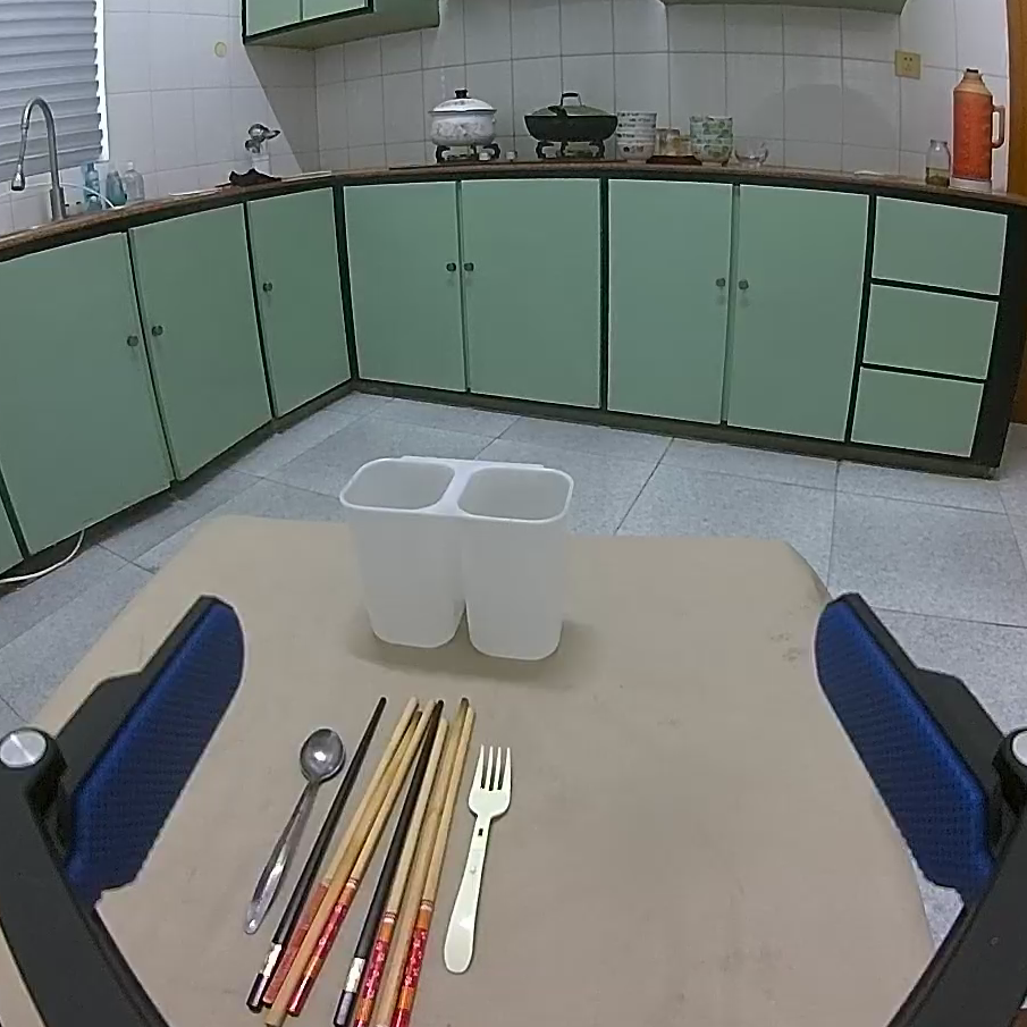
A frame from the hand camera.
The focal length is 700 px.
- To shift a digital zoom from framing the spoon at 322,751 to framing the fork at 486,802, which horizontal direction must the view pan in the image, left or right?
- Right
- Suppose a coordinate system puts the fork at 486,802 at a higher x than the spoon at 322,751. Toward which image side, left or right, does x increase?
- Right
